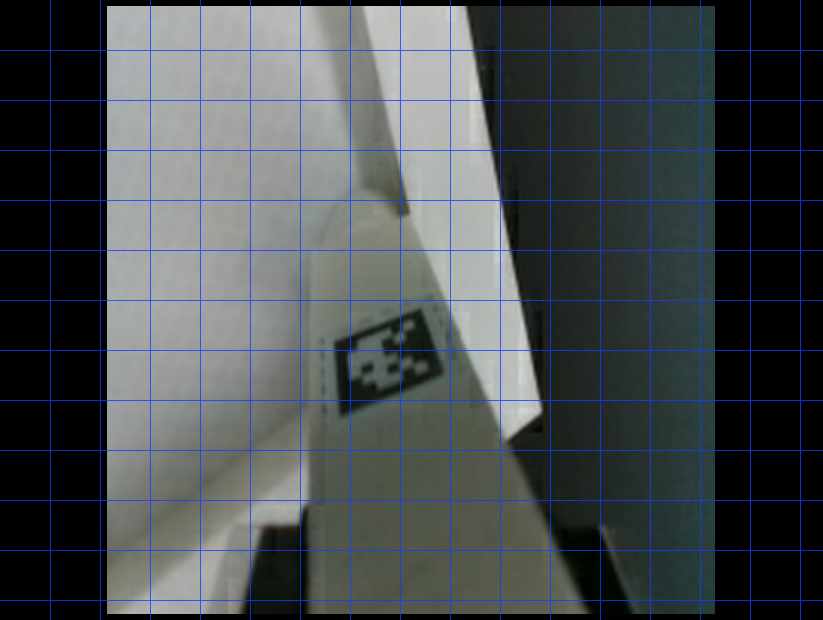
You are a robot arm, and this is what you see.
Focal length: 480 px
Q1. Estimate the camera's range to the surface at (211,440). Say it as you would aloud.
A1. Nineteen centimetres.

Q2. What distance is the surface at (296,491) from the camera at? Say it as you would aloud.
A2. Seventeen centimetres.

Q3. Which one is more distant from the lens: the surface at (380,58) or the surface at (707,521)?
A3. The surface at (707,521).

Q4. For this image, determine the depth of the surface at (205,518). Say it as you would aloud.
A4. Eighteen centimetres.

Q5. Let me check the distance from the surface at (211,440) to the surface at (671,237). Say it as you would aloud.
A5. Nineteen centimetres.

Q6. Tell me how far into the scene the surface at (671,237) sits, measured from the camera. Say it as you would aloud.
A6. Nineteen centimetres.

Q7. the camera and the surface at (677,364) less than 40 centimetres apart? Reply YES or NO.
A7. YES.

